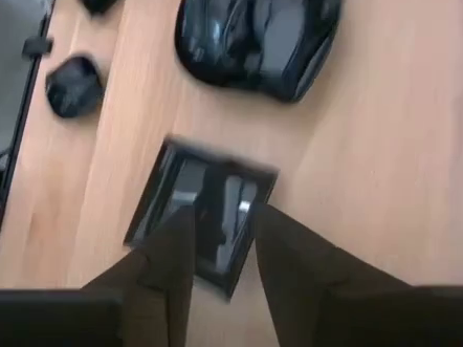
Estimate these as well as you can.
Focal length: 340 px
Counting only the direction the gripper points, the square mini plate @ (202, 218) is ahead of the jaw tips by 47 mm.
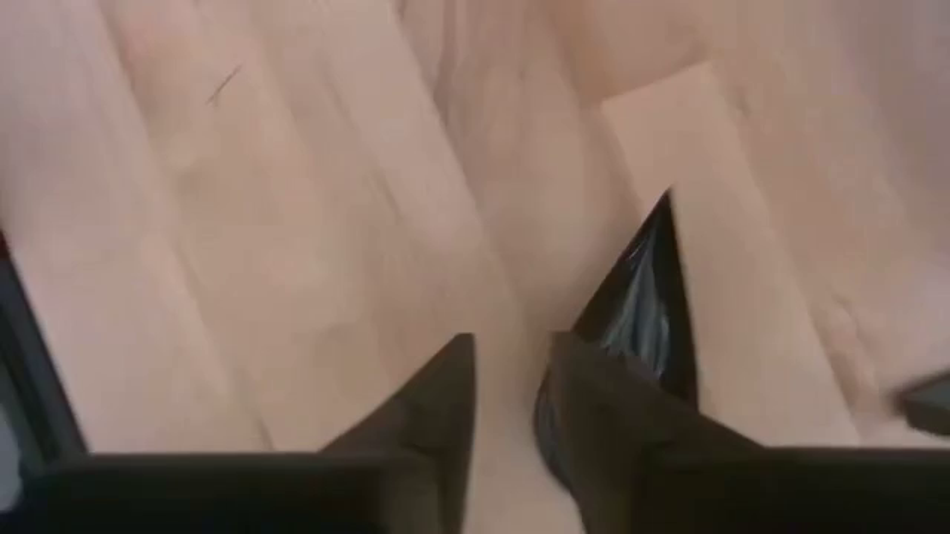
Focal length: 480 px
Counting only the direction the gripper points, the small glossy black pointed plate @ (640, 303) is ahead of the jaw tips by 33 mm.
